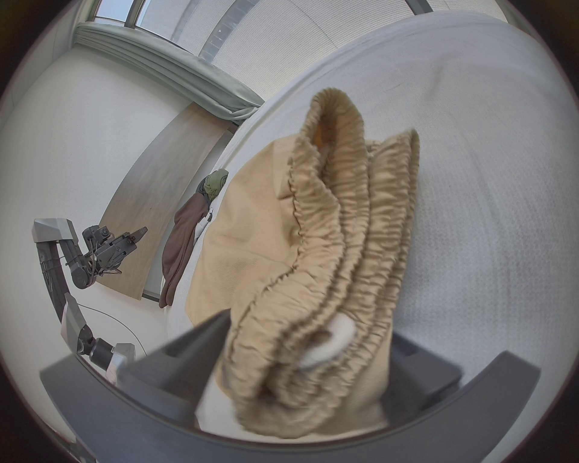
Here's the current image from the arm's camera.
farthest of the spot at [157, 197] and the spot at [351, 94]:
the spot at [157, 197]
farthest of the spot at [186, 136] and the spot at [265, 130]:
the spot at [186, 136]
farthest of the spot at [177, 250] and the spot at [153, 171]:
the spot at [153, 171]
